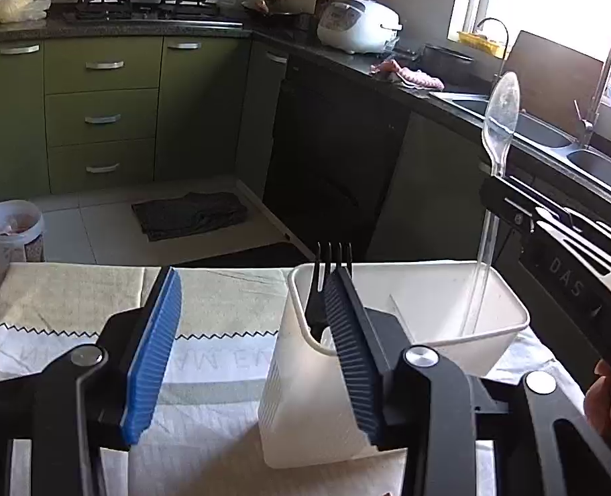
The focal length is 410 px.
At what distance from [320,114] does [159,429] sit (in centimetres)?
122.1

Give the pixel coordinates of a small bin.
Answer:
(13, 228)

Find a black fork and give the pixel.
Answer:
[317, 311]

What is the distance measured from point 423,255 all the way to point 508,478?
44.08 inches

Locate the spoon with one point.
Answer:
(501, 120)

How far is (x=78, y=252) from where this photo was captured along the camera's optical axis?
1385 mm

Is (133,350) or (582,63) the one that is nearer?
(133,350)

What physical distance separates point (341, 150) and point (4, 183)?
51.39 inches

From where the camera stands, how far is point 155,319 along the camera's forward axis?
0.309ft

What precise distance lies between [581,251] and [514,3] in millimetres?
1622

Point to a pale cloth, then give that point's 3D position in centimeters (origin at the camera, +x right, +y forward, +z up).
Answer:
(67,309), at (-22.0, 34.1, -6.6)

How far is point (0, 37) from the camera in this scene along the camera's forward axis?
3.188 feet

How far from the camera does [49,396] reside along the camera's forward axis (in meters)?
0.062

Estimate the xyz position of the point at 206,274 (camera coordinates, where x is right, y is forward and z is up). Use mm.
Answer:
(-104, 431, -29)

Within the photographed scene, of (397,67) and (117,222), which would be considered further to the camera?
(117,222)

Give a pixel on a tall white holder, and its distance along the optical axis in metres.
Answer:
(296, 401), 0.213 metres

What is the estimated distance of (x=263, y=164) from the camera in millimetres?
1714

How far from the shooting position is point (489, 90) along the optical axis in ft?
4.272

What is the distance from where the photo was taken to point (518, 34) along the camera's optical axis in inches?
47.97

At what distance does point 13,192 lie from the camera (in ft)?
4.427

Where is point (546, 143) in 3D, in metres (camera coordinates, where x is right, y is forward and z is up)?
(0.741, 1.073, 0.278)

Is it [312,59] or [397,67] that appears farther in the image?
[312,59]
